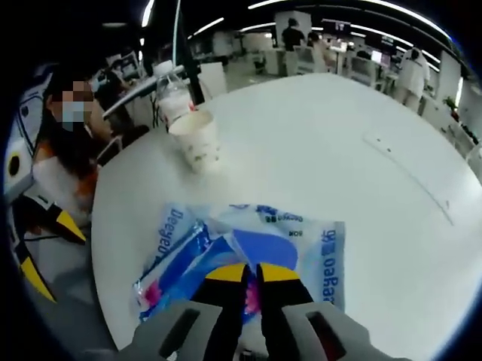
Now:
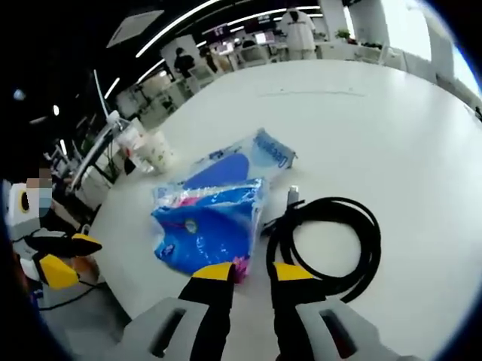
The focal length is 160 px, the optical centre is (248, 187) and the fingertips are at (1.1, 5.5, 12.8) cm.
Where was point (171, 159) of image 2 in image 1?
[211, 165]
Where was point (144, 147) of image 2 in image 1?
[180, 137]
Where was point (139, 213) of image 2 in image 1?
[148, 208]
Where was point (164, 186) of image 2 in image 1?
[181, 209]
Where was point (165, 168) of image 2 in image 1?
[200, 172]
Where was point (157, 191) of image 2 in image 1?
[169, 213]
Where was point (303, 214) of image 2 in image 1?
out of view
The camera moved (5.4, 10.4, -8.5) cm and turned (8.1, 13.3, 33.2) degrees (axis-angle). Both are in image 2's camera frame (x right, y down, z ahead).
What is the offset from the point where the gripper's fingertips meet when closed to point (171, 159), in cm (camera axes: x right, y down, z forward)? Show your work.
In image 1: (211, 165)
Lens distortion: small
Corrected for the turn = (211, 165) rotated by (-8.1, -13.3, -33.2) degrees = (171, 223)
Disparity in y = 223 − 159 = 64 px
Pixels from centre = 223 − 187 = 36 px
Depth = (focal length × move down − pixels from centre × move ahead) / disparity = (160 × 10.4 − 36 × (-8.5)) / 64 = (1664 − (-306)) / 64 = 1970 / 64 = 30.8 cm
Right of the camera ≈ -16.4 cm
Down from the camera ≈ -6.0 cm
Offset = (right, down, depth) − fingertips = (-16.4, -6.0, 30.8) − (1.1, 5.5, 12.8) = (-17.5, -11.5, 18.0) cm
Between the fingers? no
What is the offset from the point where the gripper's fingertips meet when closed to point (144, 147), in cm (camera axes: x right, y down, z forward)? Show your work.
In image 1: (180, 137)
Lens distortion: too large to triangulate
Depth by eye ≈ 24.2 cm
Right of the camera ≈ -19.2 cm
Down from the camera ≈ -7.5 cm
Offset = (right, down, depth) − fingertips = (-19.2, -7.5, 24.2) − (1.1, 5.5, 12.8) = (-20.3, -13.0, 11.4) cm
Between the fingers? no
